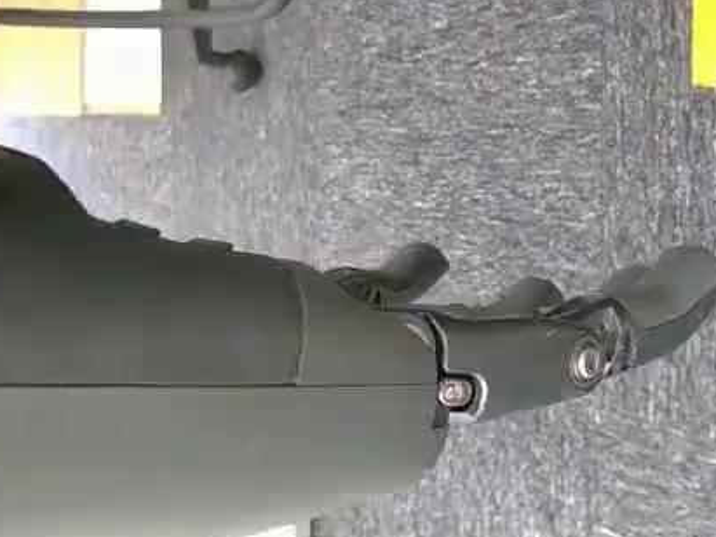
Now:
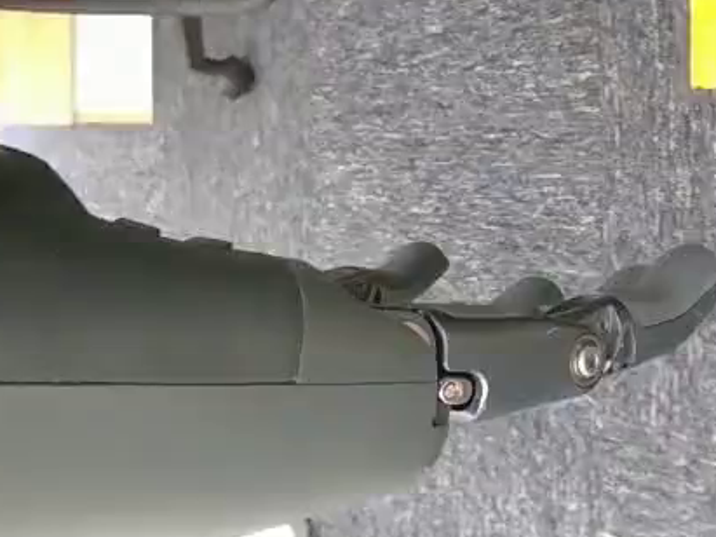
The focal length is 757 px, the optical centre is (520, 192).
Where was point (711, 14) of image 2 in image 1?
[713, 12]
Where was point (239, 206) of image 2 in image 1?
[245, 198]
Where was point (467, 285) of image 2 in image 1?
[469, 279]
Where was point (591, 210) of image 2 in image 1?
[592, 206]
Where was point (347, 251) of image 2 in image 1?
[350, 245]
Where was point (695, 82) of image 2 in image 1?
[697, 80]
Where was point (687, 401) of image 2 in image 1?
[684, 398]
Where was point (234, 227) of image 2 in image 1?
[239, 219]
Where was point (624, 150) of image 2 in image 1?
[625, 148]
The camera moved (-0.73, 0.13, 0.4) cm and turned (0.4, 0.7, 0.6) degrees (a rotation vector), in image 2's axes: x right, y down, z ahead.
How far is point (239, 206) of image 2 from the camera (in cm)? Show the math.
Match in image 1: (245, 198)
Lens distortion: small
Without the rotation = (245, 198) rotated by (-0.4, -0.7, -0.6) degrees = (235, 206)
Shift in x = 235 - 239 = -4 px, too small to triangulate
Depth by eye ≈ 122.2 cm
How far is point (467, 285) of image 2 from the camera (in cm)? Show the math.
Match in image 1: (469, 279)
Lens distortion: small
Without the rotation = (469, 279) rotated by (-0.4, -0.7, -0.6) degrees = (461, 285)
Shift in x = 461 - 467 = -6 px, too small to triangulate
Depth by eye ≈ 86.6 cm
